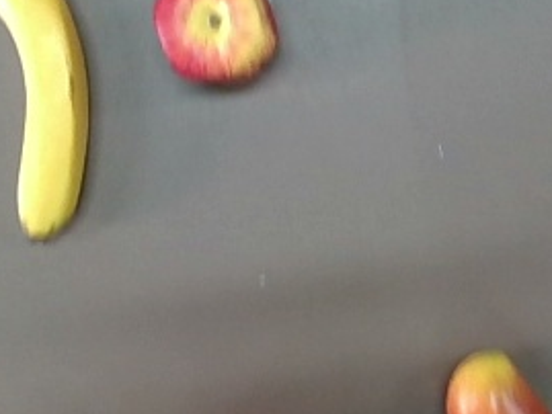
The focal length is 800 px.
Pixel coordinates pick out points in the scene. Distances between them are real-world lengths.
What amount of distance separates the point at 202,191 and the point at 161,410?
0.515 ft

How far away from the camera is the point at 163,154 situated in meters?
0.535

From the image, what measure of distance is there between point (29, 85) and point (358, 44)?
0.671 feet

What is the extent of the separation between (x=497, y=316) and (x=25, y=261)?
32.3 cm

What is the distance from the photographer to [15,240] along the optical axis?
1.794 ft

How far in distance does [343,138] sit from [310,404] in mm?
186

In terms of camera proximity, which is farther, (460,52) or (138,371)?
(138,371)

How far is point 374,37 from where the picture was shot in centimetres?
51.8

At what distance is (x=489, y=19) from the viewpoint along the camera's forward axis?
20.18 inches

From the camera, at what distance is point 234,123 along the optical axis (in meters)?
0.530

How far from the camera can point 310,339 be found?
0.543 metres

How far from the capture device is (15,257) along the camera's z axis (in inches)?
21.58

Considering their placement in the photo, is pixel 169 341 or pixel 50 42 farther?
pixel 169 341

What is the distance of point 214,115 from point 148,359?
17.3cm

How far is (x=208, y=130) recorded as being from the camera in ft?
1.745

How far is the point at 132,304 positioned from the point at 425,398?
0.699 feet

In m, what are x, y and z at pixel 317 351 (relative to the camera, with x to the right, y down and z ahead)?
(0.029, 0.100, 0.544)

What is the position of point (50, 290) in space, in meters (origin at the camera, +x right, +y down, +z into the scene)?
(-0.152, 0.057, 0.549)

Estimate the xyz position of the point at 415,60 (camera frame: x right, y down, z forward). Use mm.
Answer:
(91, -94, 518)

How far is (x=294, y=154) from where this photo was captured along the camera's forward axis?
20.87 inches
